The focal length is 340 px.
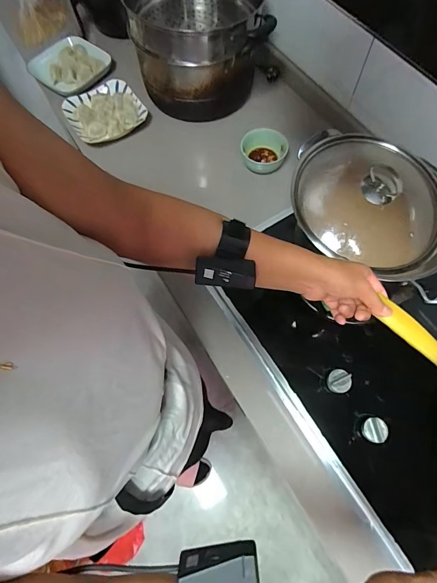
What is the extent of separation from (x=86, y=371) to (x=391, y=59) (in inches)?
30.21

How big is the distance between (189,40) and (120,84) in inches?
11.08

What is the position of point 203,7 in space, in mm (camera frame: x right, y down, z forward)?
(-35, -692, 826)

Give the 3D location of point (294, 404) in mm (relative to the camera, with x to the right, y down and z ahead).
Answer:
(136, 202, 605)

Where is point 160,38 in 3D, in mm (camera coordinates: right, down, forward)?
(-119, -523, 701)

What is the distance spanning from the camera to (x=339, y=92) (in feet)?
2.679

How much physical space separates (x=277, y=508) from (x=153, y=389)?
1174 millimetres

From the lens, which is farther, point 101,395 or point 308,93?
point 308,93

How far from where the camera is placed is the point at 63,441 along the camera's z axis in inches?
9.81

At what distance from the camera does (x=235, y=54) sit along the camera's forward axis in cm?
69.6

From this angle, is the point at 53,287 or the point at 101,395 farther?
the point at 101,395

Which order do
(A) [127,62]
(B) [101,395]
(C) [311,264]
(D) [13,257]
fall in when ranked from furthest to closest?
(A) [127,62] > (C) [311,264] > (B) [101,395] > (D) [13,257]

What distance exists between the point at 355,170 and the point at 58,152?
1.665 ft

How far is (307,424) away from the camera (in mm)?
593

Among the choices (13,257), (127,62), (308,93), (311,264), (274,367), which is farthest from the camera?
(127,62)

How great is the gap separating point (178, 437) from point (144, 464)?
0.180ft

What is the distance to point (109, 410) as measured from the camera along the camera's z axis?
29.9 cm

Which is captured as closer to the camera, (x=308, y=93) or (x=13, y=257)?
(x=13, y=257)

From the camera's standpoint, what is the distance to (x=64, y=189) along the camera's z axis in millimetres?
297

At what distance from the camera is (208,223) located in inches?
16.23

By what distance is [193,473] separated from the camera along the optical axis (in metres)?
1.232

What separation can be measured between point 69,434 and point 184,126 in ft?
2.800

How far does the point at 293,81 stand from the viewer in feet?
2.923
